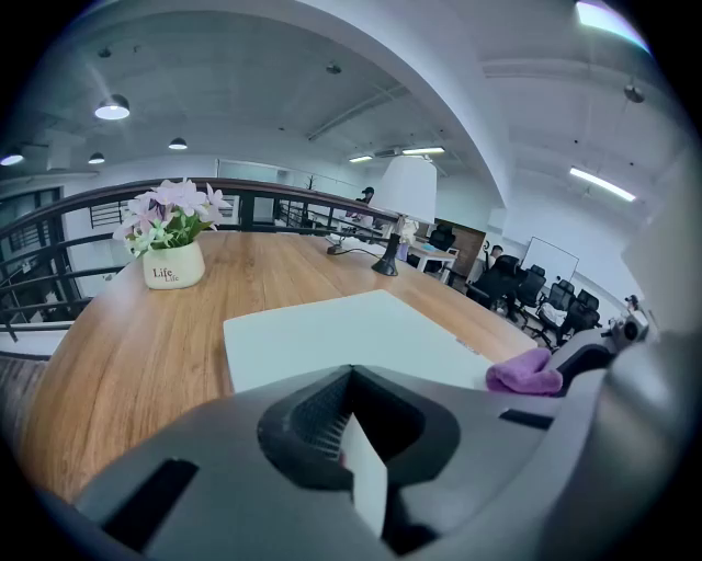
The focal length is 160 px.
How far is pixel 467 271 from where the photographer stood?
3.872m

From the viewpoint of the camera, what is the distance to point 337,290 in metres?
0.376

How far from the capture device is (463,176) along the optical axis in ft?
11.848

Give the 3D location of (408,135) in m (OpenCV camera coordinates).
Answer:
(1.503, -3.803, 3.307)

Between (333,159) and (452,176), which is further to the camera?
(333,159)

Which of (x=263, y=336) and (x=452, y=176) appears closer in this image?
(x=263, y=336)

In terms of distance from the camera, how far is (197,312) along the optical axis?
0.205 m

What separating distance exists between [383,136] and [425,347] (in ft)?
18.083

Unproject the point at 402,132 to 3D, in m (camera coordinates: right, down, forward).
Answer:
(1.318, -3.842, 3.257)

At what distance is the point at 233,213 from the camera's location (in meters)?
3.717

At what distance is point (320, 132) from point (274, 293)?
5814 millimetres

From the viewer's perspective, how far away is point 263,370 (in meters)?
0.109

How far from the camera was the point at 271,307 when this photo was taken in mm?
270

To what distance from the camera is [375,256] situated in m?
0.739

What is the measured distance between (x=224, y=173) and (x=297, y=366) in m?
6.224

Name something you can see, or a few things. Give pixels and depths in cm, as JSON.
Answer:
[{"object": "board", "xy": [341, 334], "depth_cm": 16.5}, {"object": "white lamp", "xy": [400, 209], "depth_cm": 42.3}]

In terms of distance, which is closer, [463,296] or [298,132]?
[463,296]

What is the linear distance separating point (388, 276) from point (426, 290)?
13.1 cm
